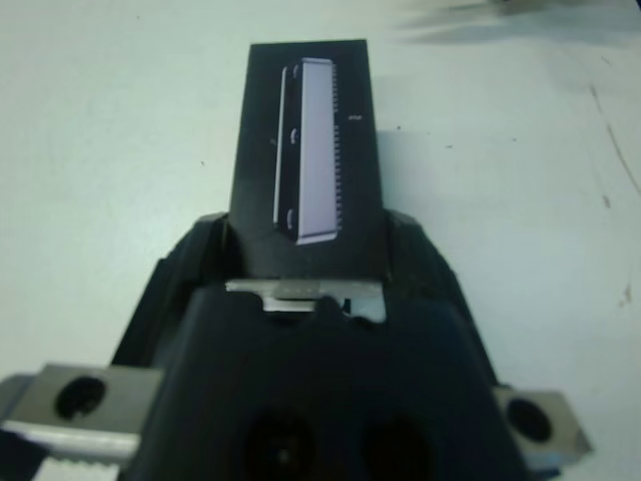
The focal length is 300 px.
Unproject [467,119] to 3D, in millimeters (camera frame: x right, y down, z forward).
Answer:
(100, -74, 179)

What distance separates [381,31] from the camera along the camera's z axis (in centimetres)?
20.7

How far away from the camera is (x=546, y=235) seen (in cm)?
15.4

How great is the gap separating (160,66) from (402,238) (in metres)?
0.234

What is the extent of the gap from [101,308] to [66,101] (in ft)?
0.563

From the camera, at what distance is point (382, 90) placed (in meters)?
0.193

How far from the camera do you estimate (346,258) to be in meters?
0.099

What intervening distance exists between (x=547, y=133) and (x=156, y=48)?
279mm

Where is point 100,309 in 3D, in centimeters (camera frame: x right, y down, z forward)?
(-12.0, 4.0, 17.6)

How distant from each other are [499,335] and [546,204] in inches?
2.99

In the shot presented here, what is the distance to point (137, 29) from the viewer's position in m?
0.240

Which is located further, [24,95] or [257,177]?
[24,95]

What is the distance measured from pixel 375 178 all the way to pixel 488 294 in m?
0.093

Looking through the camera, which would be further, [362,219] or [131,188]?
[131,188]

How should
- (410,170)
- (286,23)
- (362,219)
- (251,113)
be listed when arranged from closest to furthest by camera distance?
(362,219)
(251,113)
(410,170)
(286,23)

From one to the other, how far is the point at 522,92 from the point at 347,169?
0.150m

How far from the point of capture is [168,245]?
182 millimetres

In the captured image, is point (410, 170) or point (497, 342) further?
point (410, 170)

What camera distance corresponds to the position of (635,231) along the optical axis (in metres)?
0.148

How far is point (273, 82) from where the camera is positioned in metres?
0.130

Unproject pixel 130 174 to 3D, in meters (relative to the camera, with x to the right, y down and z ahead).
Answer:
(-0.117, -0.045, 0.200)

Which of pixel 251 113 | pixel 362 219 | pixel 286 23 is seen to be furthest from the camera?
pixel 286 23

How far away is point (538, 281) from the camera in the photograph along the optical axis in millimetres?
148
